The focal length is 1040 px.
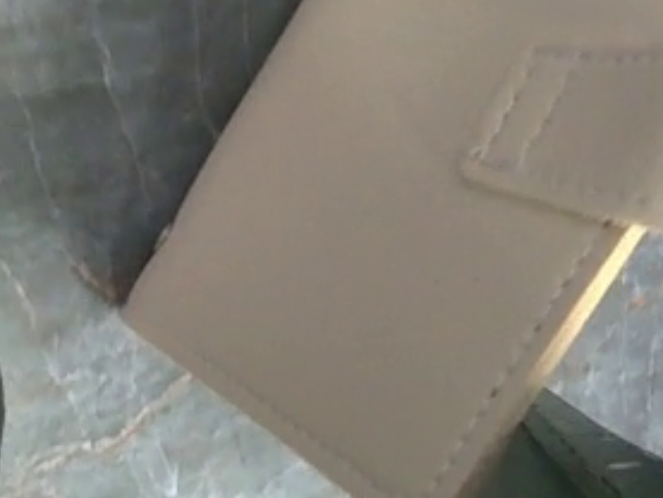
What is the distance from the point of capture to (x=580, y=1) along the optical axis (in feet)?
0.457

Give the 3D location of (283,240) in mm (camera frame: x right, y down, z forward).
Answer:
(-8, -1, 157)

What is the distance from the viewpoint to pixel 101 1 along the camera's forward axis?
0.158 m

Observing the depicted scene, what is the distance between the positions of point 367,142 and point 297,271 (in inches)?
0.85

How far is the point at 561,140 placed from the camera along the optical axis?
0.428 ft

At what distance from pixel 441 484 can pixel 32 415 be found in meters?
0.082

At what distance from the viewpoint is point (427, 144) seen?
146 millimetres

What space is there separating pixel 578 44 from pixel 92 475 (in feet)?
0.370

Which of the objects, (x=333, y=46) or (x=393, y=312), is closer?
(x=393, y=312)

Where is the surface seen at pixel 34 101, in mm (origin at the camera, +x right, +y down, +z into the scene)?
(-46, -23, 156)

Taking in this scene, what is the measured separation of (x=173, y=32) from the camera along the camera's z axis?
0.168m

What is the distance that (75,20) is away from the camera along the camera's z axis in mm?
157

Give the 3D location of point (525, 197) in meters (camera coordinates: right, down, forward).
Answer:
(0.024, -0.006, 0.131)

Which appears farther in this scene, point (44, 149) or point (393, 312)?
point (44, 149)

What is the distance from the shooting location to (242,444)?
0.206m

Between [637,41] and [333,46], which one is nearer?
[637,41]

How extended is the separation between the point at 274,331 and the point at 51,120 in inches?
1.91

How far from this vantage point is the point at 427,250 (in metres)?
0.139

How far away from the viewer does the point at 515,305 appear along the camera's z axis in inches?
4.96

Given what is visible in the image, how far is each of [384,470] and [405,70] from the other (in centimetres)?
6.0

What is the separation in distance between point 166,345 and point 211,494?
5.3cm
